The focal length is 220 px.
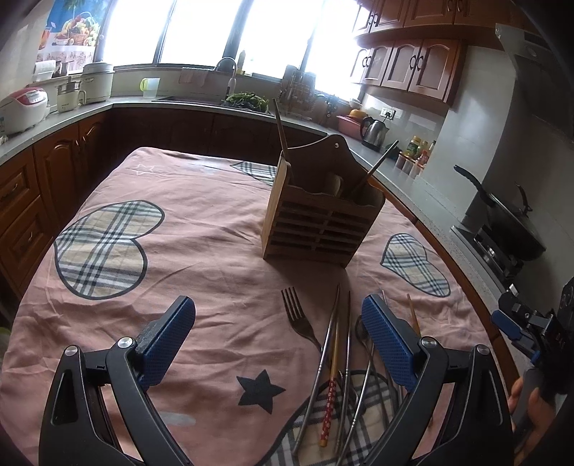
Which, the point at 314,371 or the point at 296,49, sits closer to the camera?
the point at 314,371

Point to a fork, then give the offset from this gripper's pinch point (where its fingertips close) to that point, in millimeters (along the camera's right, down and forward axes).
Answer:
(298, 317), offset (26, 63, 119)

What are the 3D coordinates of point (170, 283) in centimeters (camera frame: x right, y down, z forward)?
(-12.2, 5.6, 23.2)

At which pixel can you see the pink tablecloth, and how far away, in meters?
(201, 251), 0.289 meters

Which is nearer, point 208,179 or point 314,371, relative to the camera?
point 314,371

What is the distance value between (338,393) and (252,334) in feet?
0.368

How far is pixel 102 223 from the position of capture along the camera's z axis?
0.863 feet

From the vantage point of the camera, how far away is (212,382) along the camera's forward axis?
0.525ft

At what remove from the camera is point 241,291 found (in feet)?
0.845

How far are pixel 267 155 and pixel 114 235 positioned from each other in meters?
1.225

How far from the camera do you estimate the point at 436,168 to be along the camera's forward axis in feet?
2.702

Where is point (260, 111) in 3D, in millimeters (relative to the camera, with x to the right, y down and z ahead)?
(-109, -831, 1325)

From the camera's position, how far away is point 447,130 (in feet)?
2.401

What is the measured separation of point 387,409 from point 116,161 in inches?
67.85

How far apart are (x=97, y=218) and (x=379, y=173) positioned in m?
0.910

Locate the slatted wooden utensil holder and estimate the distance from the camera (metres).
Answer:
(319,219), 0.287 metres

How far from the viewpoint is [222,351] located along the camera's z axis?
0.189m

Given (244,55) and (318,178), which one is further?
(244,55)

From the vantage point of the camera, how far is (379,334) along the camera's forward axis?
0.090m

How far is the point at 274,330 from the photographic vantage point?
0.228 m
